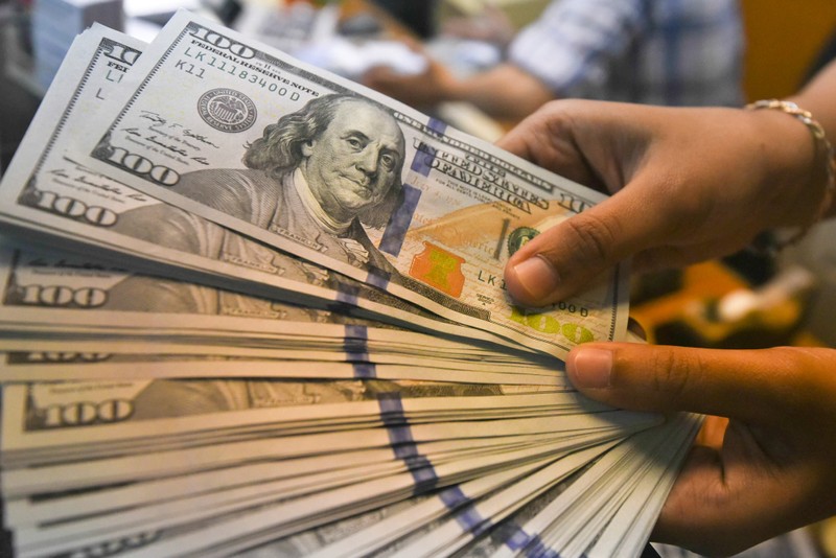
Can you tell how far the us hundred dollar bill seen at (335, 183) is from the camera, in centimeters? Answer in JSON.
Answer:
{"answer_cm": 20.3}
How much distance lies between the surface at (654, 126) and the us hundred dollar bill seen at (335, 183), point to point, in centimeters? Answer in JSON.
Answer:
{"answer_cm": 9.2}
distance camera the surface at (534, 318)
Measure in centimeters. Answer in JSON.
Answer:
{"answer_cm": 20.2}
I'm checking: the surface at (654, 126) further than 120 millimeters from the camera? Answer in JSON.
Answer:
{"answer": true}
